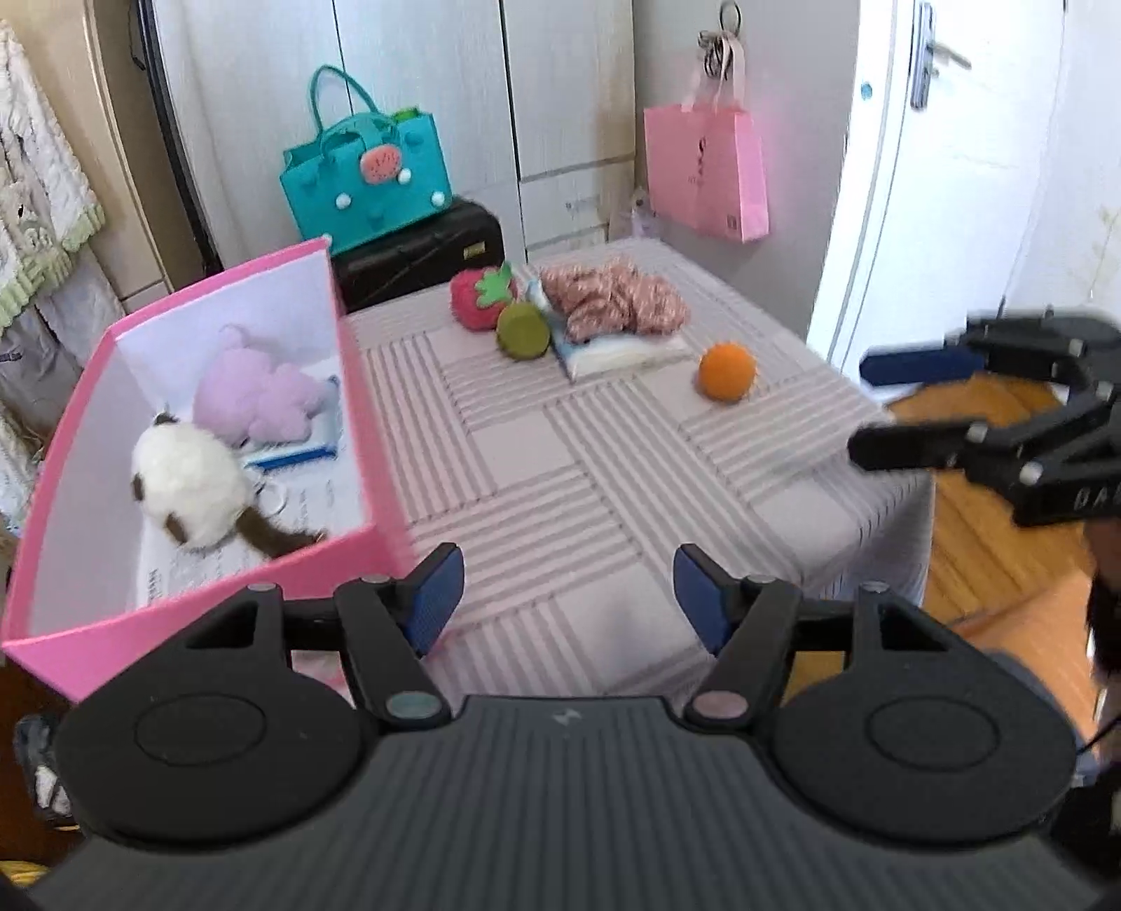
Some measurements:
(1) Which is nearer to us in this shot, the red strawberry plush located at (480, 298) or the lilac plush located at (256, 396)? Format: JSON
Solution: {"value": "lilac plush"}
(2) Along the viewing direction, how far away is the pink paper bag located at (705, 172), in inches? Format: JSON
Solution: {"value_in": 37.4}
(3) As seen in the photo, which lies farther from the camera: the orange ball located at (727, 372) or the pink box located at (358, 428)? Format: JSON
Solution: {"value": "orange ball"}
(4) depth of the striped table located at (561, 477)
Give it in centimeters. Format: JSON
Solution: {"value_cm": 31.9}
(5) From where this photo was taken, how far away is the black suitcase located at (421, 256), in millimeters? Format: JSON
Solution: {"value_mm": 915}
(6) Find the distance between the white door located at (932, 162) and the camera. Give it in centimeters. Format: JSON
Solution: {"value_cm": 75.0}
